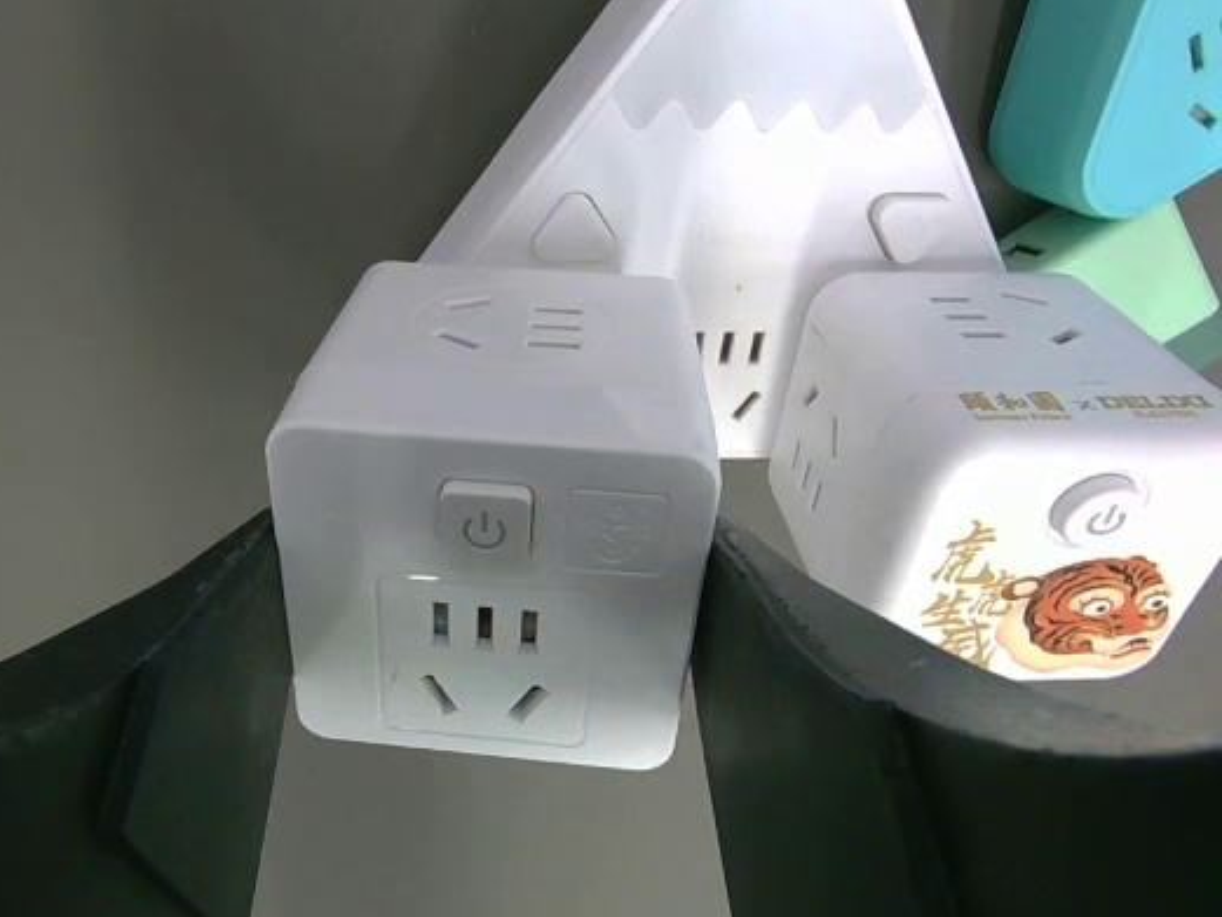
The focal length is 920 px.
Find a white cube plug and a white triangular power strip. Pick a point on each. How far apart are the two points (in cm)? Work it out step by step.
White cube plug: at (484, 552), depth ~ 11.8 cm
White triangular power strip: at (730, 106), depth ~ 15.6 cm
Offset in the image plane ~ 8.2 cm
Depth offset = 15.6 - 11.8 = 3.8 cm
Total distance = sqrt(offset in the image plane**2 + depth offset**2) = sqrt(8.2**2 + 3.8**2) = 9.0 cm
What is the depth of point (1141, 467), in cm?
13.1
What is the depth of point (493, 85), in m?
0.20
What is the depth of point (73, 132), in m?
0.19
